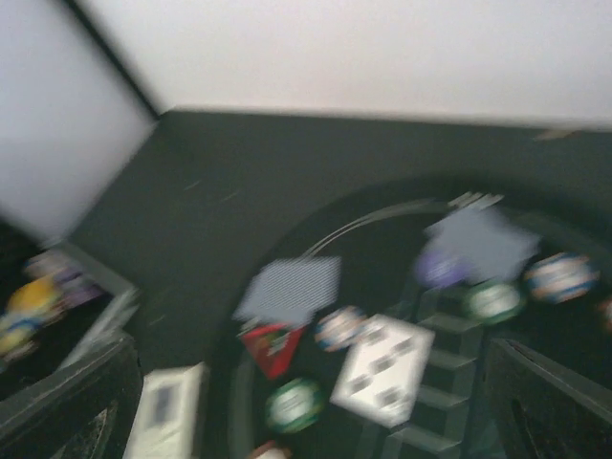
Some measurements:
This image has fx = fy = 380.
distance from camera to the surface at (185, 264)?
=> 0.514 m.
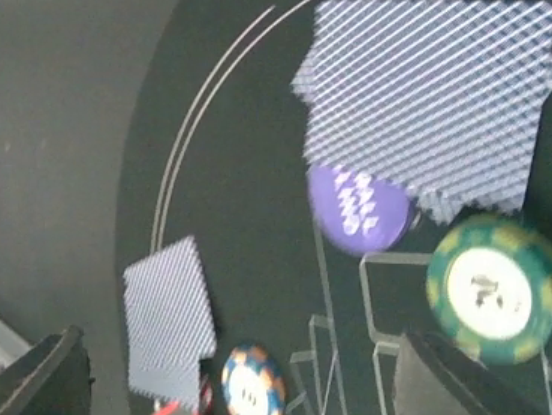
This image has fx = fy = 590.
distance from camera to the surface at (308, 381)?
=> 0.271 m.
